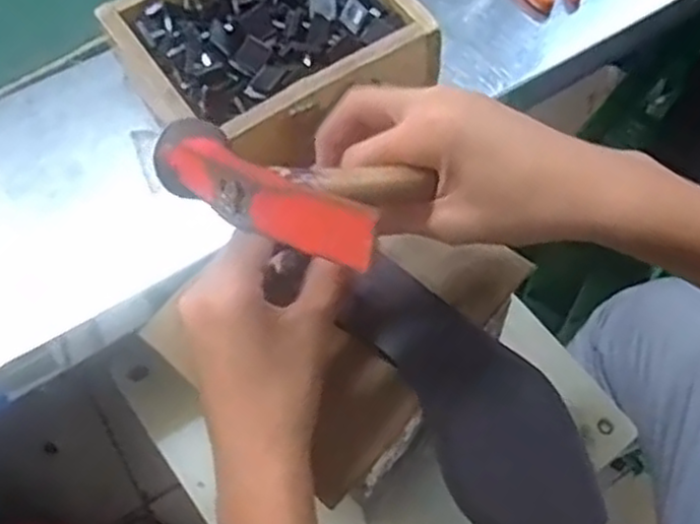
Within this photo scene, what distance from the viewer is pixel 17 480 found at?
3.908 ft

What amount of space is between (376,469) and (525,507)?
89mm

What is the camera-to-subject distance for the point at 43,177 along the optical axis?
530 mm

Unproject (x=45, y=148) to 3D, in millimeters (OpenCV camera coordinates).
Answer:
(-207, -78, 539)

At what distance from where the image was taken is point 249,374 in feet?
1.16

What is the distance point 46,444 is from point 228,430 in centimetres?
102.3

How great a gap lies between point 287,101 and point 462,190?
6.61 inches

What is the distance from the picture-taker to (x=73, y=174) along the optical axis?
20.90 inches

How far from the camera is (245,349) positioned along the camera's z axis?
13.88 inches

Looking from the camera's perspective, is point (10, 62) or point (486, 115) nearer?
point (486, 115)

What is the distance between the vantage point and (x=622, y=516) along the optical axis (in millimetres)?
1098

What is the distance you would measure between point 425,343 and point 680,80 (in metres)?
0.58

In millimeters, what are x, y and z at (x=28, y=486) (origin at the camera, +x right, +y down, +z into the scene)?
(-486, 345, 1199)

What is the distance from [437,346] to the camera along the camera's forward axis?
0.42 m

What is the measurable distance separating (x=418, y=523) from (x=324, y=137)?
0.950 ft

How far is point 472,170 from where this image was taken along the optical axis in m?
0.34

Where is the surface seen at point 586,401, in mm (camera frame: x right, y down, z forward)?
(179, 105, 550)

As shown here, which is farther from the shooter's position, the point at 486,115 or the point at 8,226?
the point at 8,226

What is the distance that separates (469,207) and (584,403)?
0.889 feet

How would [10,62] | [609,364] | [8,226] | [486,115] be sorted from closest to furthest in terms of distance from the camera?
[486,115], [8,226], [10,62], [609,364]

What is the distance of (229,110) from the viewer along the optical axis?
0.49 meters

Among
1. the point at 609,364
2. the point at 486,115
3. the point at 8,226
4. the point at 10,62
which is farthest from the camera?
the point at 609,364
